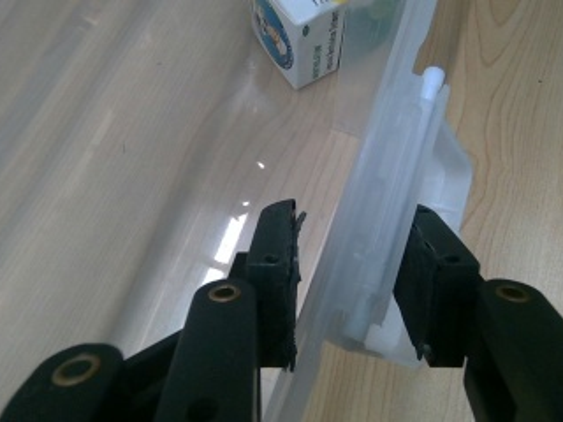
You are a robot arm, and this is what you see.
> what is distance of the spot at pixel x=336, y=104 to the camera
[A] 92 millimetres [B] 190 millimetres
B
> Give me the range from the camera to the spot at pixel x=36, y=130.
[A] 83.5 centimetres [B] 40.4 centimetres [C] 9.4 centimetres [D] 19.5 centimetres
D
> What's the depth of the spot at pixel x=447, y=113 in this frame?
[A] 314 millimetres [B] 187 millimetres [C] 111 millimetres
B
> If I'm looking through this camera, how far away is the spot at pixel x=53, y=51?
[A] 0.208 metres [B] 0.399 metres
A
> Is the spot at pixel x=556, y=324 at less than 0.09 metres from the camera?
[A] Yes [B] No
A
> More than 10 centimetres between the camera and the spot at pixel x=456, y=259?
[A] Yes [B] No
B
